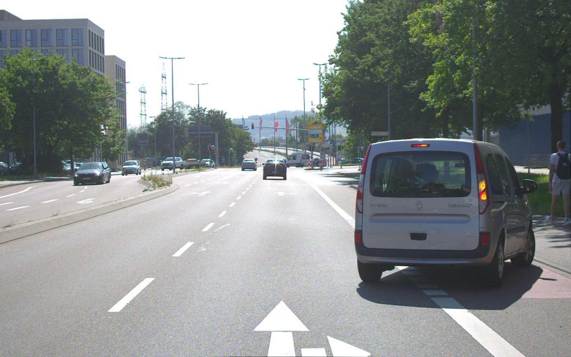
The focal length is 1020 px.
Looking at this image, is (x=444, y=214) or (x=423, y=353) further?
(x=444, y=214)

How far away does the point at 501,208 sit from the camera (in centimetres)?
1184

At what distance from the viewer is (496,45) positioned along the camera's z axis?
101ft

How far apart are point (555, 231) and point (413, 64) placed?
110 feet

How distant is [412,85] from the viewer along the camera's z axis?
207 ft

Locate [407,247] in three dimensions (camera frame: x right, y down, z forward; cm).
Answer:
(144, 84, 1187)

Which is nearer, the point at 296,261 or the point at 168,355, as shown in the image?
the point at 168,355

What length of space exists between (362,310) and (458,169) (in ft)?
7.70

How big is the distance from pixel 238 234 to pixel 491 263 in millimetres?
9817

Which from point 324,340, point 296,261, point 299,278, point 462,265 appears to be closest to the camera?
point 324,340

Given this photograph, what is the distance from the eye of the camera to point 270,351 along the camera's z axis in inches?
317

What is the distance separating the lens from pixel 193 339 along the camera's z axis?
8.83 metres

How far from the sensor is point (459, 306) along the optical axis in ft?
35.4

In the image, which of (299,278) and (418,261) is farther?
(299,278)

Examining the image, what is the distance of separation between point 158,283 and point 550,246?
26.5ft

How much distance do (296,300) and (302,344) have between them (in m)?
2.64

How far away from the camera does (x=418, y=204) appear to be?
11811 millimetres

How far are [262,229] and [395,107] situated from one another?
47.8 metres

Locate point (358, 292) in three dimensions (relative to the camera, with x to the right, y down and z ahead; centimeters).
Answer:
(86, 136, 1180)

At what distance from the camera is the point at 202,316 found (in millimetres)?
9964

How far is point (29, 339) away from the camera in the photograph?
8633 mm

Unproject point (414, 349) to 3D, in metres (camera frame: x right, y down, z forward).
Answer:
(1.06, 1.41, 8.32)

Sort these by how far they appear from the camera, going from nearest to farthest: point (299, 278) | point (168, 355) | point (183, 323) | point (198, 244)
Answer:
point (168, 355)
point (183, 323)
point (299, 278)
point (198, 244)
